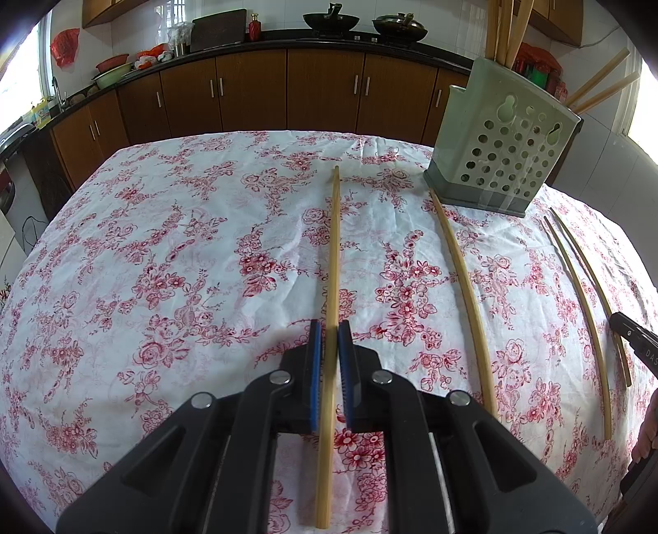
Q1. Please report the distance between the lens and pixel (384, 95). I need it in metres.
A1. about 1.043 metres

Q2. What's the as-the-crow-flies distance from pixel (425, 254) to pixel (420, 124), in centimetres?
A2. about 131.8 centimetres

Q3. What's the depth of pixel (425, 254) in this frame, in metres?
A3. about 0.170 metres

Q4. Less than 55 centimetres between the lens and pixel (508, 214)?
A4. yep

